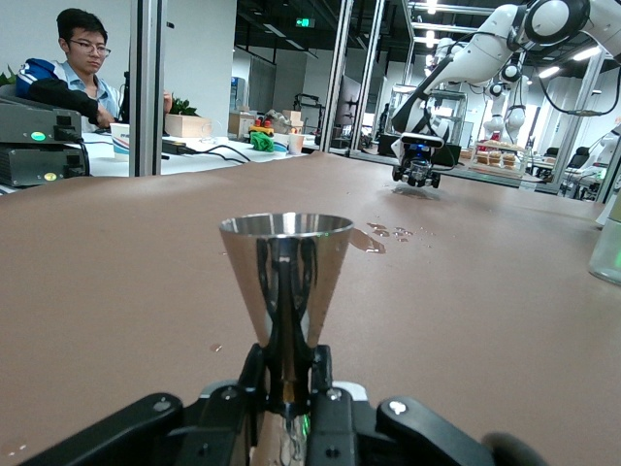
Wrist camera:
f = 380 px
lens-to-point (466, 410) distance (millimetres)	232
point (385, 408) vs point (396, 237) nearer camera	point (385, 408)
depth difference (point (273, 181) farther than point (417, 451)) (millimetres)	804
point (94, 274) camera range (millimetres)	328
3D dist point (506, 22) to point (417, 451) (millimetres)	1115
